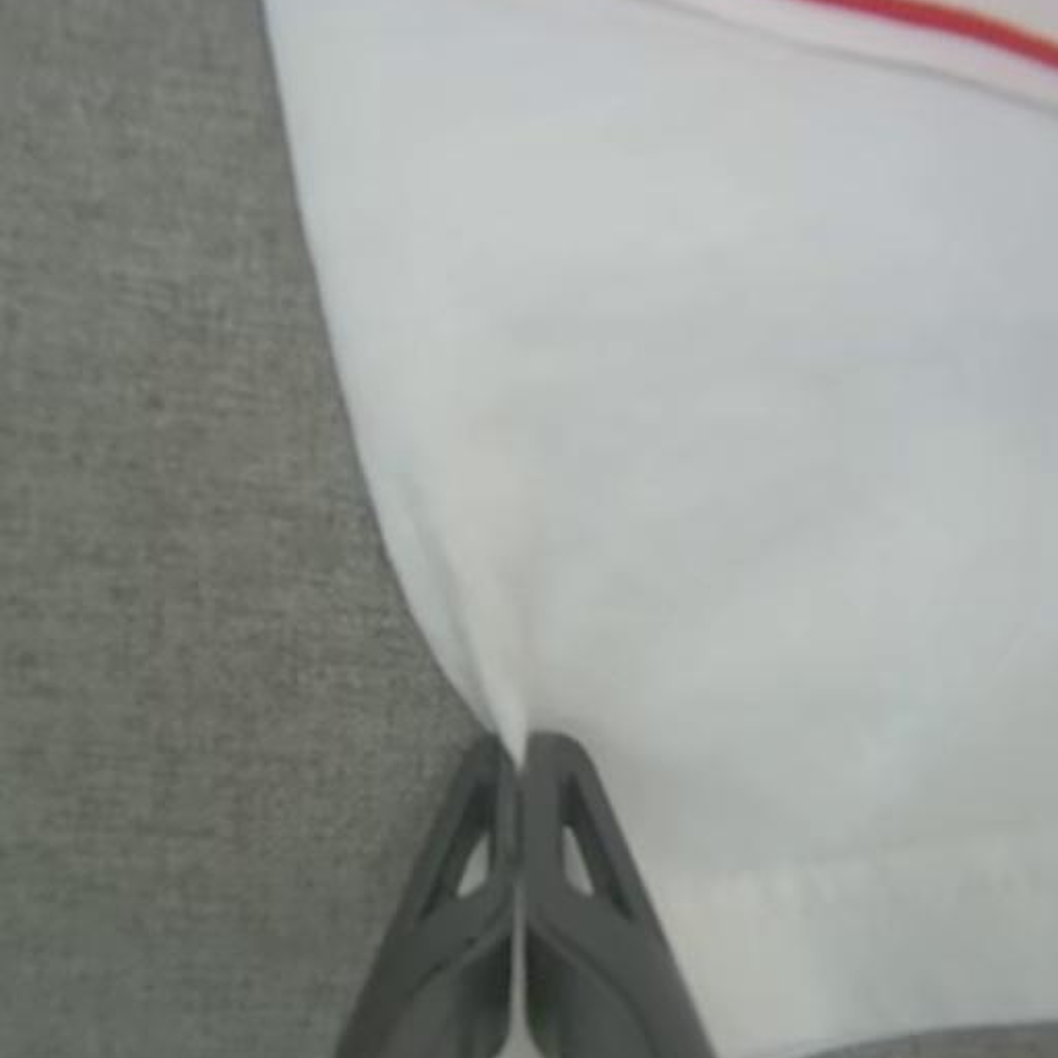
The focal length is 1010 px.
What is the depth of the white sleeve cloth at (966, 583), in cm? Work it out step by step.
Actual size ≈ 9.9 cm
Endpoints: (899, 72), (1024, 1020)
Size in pixels = √((1024 − 899)² + (1020 − 72)²) = 956 px
Depth = focal length × actual size / size in pixels = 1010 × 9.9 / 956 = 10.5 cm
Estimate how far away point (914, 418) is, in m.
0.100
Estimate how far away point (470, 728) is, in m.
0.097
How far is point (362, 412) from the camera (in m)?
0.091
